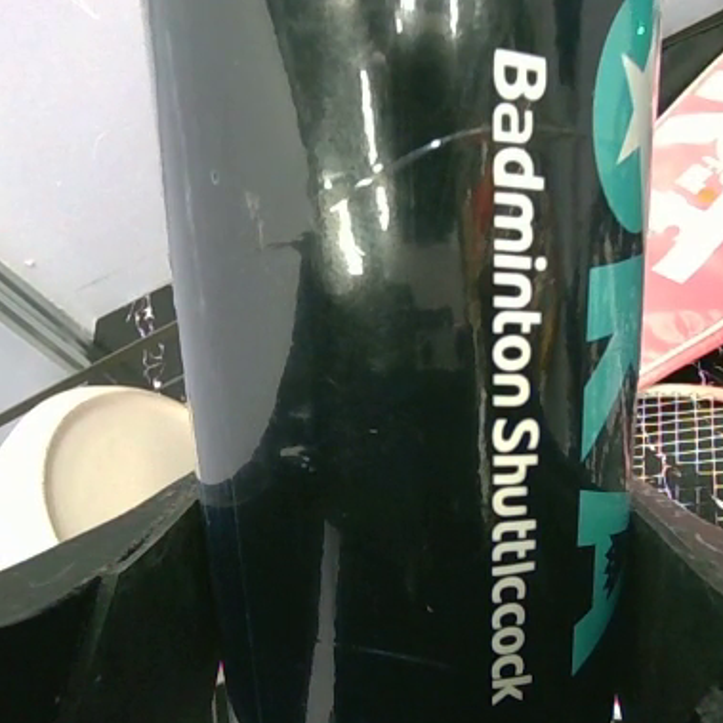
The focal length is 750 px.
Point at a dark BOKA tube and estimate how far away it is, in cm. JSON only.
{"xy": [405, 98], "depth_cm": 7.4}
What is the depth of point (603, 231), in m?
0.086
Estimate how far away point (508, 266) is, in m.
0.081
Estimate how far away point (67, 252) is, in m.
0.681
